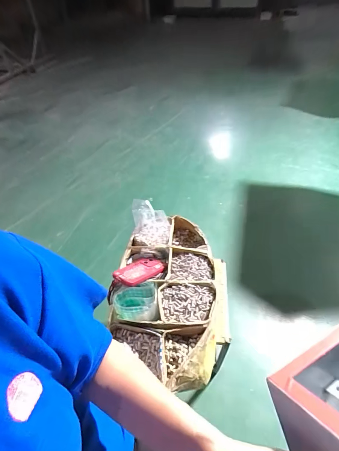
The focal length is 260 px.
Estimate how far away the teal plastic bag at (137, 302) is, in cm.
70.4
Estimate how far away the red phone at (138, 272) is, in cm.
78.3
